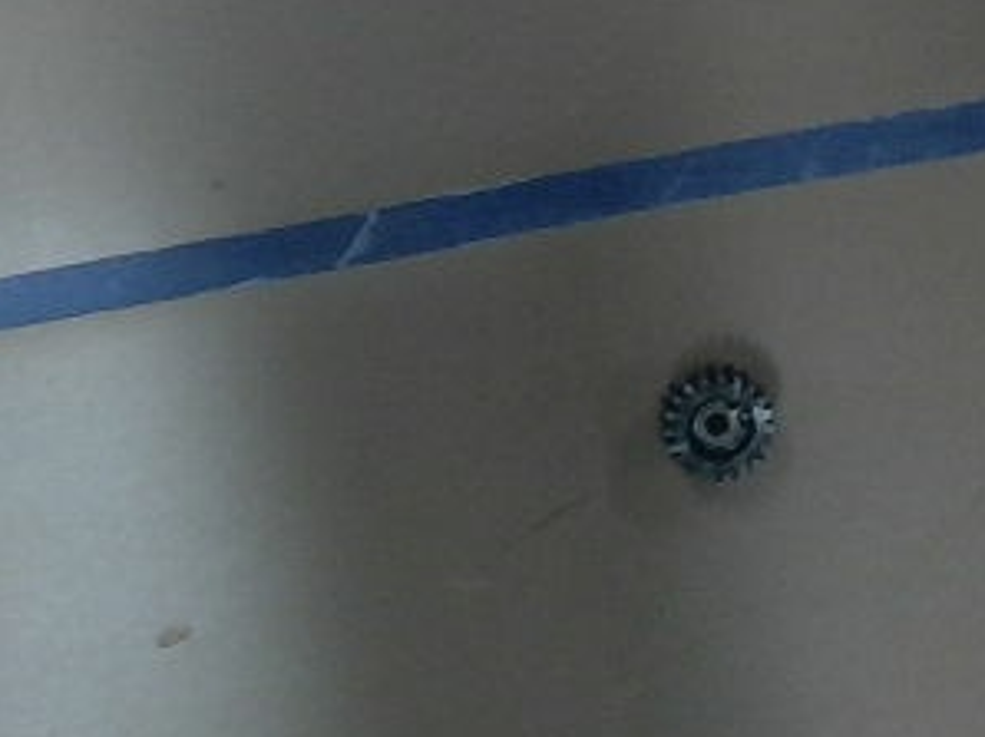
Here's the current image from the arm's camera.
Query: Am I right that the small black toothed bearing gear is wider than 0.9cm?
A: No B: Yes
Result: B
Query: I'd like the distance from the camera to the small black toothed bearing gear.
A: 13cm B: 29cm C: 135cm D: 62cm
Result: B
